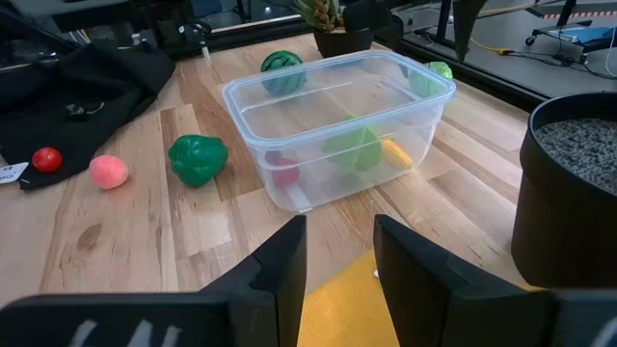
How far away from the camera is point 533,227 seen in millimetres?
182

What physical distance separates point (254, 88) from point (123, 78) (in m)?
0.284

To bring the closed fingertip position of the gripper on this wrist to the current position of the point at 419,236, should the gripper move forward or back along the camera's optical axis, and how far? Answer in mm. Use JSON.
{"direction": "back", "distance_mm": 23}

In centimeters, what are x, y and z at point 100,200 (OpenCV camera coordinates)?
(-20.3, 2.4, 29.9)

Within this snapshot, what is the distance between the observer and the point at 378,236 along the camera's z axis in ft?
0.322

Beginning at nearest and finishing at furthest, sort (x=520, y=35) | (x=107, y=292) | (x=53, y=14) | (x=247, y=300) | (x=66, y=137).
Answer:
(x=247, y=300) → (x=107, y=292) → (x=66, y=137) → (x=53, y=14) → (x=520, y=35)

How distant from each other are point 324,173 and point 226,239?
9.5cm

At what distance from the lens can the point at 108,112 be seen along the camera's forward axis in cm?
41.4

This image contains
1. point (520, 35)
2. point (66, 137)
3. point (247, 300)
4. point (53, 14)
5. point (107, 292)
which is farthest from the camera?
point (520, 35)

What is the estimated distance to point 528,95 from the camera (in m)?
0.382

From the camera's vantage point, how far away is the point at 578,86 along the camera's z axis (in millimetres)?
2141

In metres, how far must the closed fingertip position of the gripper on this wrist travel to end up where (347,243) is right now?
0.138

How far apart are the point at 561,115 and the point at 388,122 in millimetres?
109

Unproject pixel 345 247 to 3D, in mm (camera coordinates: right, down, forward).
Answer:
(25, 55, 238)

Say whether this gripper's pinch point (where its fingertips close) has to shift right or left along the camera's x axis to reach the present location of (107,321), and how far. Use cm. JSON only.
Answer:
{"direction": "left", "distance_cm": 3.5}

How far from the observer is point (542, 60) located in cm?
252.4

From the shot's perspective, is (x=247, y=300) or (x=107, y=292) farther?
(x=107, y=292)

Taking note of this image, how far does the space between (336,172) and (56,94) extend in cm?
47.1

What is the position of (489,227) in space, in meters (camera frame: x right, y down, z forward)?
(0.138, 0.041, 0.244)

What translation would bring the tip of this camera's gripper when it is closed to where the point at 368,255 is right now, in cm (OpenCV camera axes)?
(2.7, 3.5, 10.0)

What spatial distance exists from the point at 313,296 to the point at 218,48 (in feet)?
1.938

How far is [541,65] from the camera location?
246.1cm

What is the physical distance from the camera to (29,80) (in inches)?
18.79

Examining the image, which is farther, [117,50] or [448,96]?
[117,50]

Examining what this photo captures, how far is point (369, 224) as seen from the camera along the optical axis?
0.255 meters

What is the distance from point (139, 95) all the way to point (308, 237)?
1.155ft
